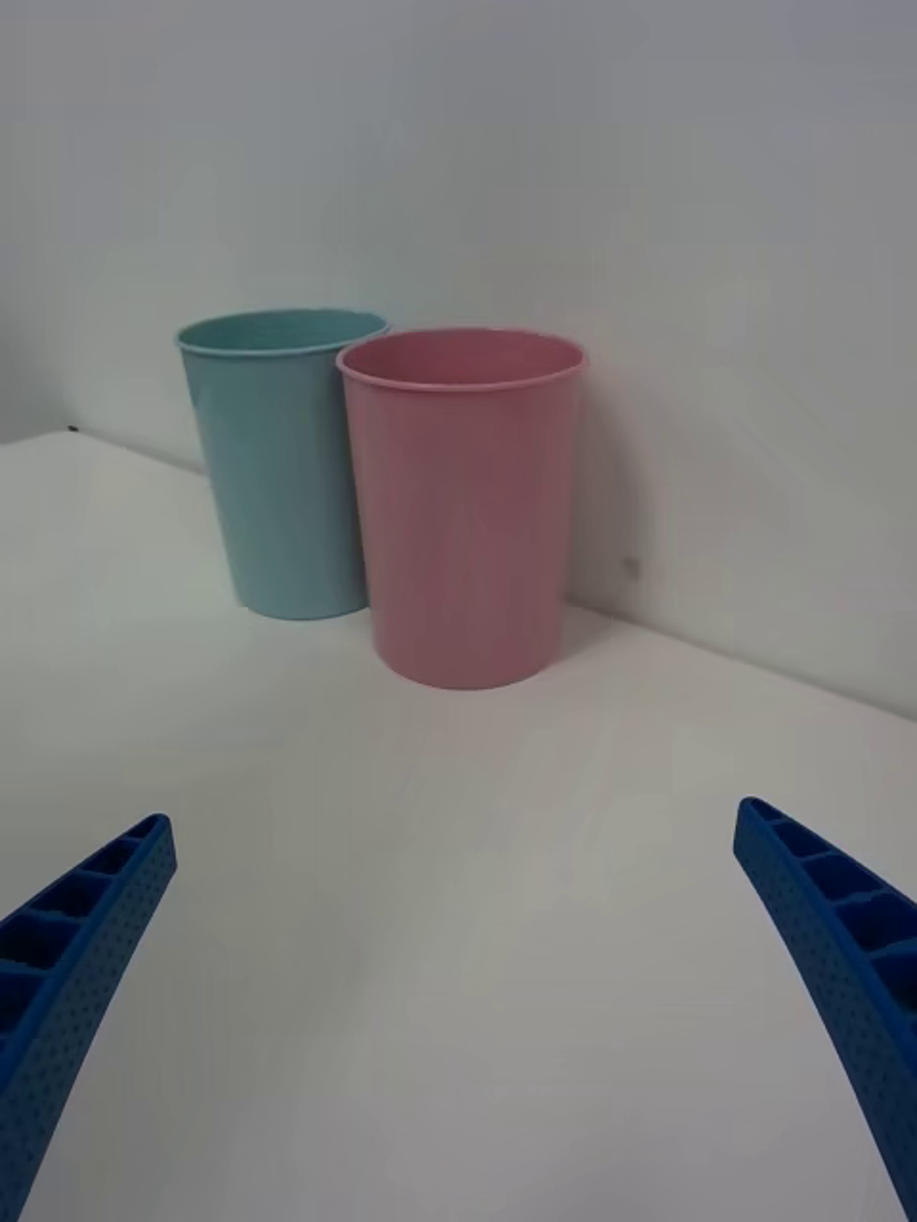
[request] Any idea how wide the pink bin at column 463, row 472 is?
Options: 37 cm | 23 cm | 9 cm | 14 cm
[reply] 14 cm
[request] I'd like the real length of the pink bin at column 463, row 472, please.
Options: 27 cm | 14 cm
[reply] 27 cm
